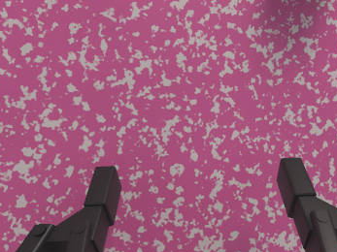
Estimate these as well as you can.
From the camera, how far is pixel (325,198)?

16.8 centimetres

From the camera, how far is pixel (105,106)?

15.4 centimetres

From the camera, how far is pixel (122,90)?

15.5 centimetres

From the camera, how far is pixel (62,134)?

15.2 centimetres

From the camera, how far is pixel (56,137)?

15.1 centimetres

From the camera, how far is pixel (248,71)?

16.3 centimetres

